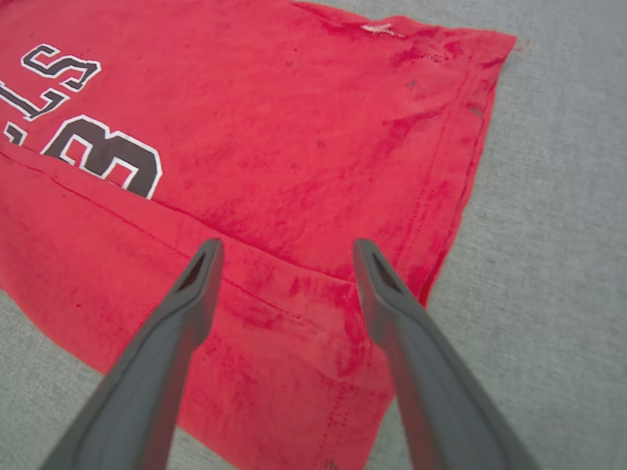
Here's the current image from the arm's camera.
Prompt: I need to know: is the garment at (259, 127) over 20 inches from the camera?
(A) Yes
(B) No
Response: (B) No

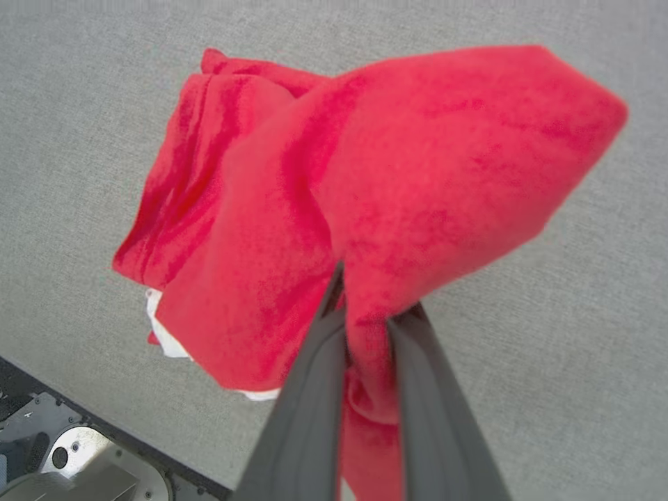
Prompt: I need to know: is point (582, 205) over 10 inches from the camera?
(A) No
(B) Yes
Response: (A) No

